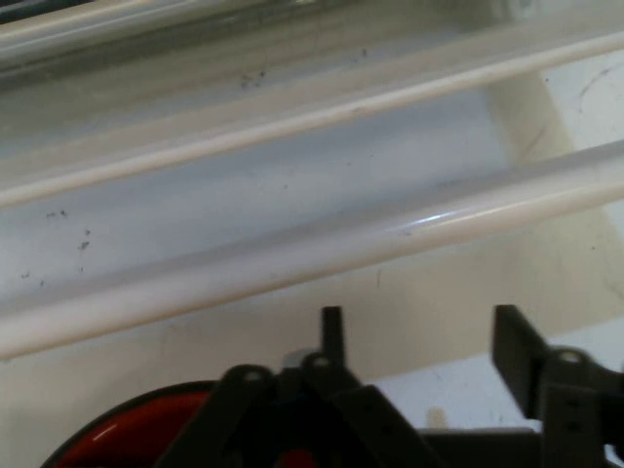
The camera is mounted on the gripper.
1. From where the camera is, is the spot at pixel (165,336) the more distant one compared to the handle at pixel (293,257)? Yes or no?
Yes.
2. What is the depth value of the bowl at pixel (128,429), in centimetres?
23.0 centimetres.
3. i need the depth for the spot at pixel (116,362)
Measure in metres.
0.309 metres.
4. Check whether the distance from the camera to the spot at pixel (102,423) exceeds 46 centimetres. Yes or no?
No.
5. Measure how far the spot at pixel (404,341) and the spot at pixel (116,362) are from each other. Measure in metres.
0.149 metres.
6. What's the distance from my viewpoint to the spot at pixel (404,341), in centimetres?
29.6 centimetres.
